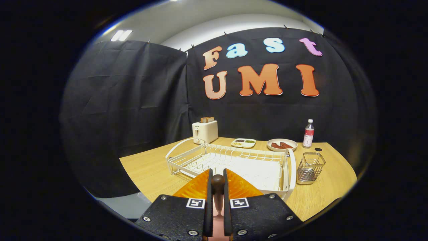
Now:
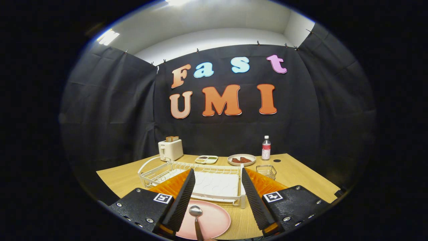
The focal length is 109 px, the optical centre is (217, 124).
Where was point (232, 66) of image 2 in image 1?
[266, 46]
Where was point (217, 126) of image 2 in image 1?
[256, 106]
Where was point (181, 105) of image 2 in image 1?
[215, 85]
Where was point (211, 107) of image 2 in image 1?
[248, 86]
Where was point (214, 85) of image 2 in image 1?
[250, 64]
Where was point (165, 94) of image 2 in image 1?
[198, 76]
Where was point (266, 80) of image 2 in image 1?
[304, 61]
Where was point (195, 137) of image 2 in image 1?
[232, 118]
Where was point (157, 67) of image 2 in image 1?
[186, 52]
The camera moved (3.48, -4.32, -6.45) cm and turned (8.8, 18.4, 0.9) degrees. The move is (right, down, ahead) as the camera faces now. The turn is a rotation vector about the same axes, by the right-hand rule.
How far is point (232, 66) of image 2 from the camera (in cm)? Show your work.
Match in image 1: (266, 46)
Lens distortion: too large to triangulate
Depth ≈ 90.9 cm
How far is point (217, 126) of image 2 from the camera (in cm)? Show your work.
Match in image 1: (256, 106)
Lens distortion: too large to triangulate
Depth ≈ 95.1 cm
